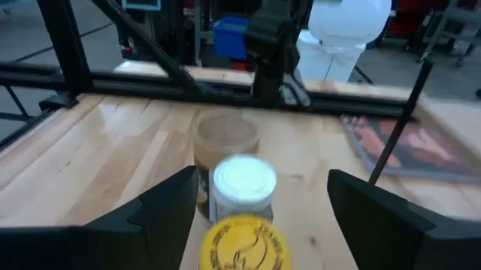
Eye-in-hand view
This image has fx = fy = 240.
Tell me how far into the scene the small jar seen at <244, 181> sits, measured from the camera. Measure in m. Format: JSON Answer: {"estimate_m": 0.167}
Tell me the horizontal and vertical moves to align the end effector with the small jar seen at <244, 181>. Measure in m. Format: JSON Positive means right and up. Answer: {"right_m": -0.008, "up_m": -0.031}
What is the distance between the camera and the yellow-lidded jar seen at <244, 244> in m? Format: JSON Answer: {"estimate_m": 0.127}
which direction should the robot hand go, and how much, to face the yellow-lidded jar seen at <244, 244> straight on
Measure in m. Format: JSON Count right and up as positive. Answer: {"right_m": -0.009, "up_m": -0.042}
